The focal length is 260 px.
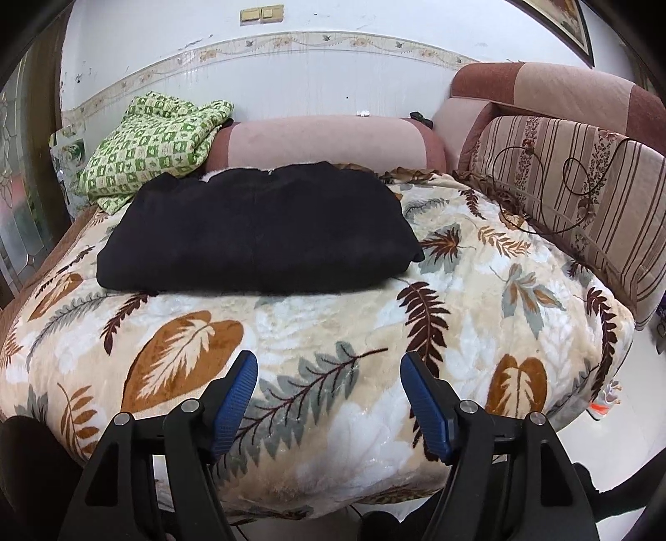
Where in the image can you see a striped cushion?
(575, 187)

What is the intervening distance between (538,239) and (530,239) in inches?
0.82

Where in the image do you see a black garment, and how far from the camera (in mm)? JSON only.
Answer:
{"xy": [258, 233], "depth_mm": 280}

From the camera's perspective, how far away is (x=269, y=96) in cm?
76.3

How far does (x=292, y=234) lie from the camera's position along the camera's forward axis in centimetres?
28.4

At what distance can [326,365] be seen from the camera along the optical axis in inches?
8.65

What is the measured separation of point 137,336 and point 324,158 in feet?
2.124

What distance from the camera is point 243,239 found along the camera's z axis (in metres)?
0.275

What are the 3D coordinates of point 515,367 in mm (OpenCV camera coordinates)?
(201, 86, 212)

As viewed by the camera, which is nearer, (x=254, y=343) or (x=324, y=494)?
(x=324, y=494)

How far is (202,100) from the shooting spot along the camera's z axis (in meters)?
0.715

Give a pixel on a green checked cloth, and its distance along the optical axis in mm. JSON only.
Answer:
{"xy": [154, 142], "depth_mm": 511}

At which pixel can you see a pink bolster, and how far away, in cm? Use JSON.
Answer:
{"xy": [325, 142], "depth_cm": 66.7}

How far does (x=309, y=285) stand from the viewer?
296 mm

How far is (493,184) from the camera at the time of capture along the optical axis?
2.017 feet

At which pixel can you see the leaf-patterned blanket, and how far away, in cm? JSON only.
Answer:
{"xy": [316, 333], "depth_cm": 25.4}

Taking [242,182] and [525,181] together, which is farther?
[525,181]

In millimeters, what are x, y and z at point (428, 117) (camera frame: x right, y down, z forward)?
(428, -734, 864)

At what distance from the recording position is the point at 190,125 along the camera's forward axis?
54.6cm

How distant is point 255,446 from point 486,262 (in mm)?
404

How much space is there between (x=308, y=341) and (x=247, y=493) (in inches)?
6.16

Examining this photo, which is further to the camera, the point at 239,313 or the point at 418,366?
the point at 239,313
